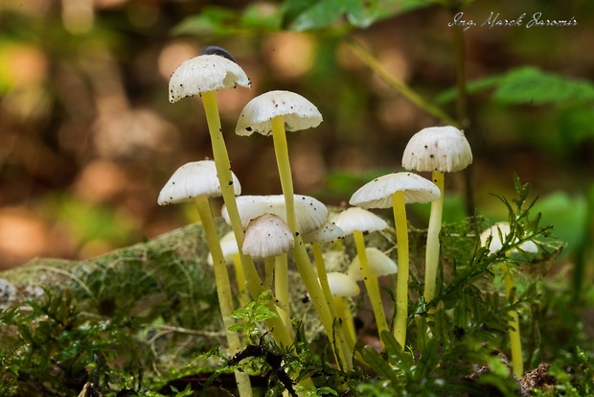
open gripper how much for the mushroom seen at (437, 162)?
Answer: 10 millimetres
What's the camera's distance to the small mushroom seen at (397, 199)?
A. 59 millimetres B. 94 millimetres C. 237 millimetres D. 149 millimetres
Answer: D. 149 millimetres
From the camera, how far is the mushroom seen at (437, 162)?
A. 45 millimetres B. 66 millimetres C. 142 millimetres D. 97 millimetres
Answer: C. 142 millimetres
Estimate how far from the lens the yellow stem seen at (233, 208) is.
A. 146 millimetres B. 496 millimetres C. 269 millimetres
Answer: A. 146 millimetres
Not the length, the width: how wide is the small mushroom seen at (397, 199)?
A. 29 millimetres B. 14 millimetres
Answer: B. 14 millimetres
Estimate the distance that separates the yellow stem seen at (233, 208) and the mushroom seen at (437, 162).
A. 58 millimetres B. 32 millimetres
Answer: B. 32 millimetres
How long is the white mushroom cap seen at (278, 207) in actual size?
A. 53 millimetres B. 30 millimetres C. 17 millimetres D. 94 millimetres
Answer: C. 17 millimetres
